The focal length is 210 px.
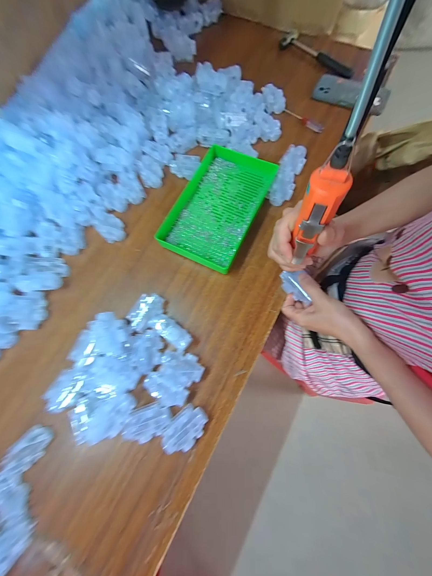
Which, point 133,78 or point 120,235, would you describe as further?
point 133,78

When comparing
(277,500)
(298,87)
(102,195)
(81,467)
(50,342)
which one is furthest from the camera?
(277,500)

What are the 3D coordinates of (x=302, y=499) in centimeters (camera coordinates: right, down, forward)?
(36.4, 88.7, 89.4)

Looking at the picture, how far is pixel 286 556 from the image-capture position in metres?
0.83

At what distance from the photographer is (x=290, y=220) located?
246mm

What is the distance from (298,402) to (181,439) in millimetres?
850

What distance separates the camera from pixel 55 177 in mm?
408

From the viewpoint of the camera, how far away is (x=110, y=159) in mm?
428

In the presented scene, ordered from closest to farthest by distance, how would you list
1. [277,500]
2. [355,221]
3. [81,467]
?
[355,221] < [81,467] < [277,500]

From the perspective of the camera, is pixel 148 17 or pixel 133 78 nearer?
pixel 133 78

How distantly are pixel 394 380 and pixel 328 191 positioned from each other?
0.27 meters

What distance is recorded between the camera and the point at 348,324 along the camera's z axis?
307 millimetres

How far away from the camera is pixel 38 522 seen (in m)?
0.31

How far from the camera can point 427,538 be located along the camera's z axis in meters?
0.95

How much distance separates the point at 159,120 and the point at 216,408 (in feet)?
1.94

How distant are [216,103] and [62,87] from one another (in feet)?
1.06

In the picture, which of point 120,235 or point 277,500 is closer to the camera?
point 120,235

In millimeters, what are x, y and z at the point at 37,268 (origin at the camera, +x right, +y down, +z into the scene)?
(-345, -37, 411)

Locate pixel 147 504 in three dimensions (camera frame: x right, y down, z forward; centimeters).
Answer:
(-10.1, 31.7, 31.2)

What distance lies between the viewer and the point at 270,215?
16.96 inches

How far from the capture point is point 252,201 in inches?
17.01

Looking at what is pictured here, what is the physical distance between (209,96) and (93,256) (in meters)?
0.45

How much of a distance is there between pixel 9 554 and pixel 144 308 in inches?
14.69
